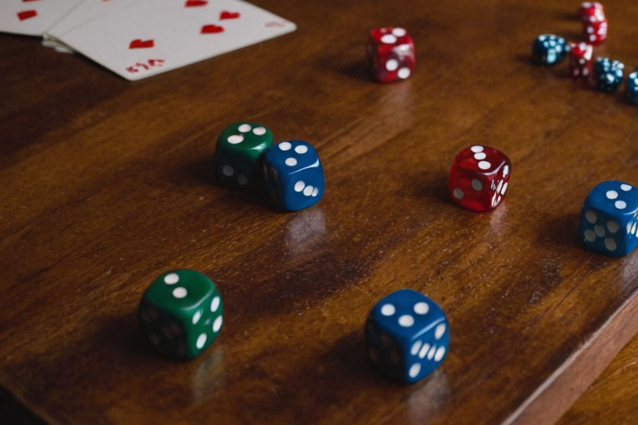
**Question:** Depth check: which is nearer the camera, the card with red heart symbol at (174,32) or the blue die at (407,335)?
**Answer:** The blue die.

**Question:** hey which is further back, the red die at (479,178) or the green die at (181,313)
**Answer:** The red die.

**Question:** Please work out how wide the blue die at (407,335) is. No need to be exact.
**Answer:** 2 centimeters.

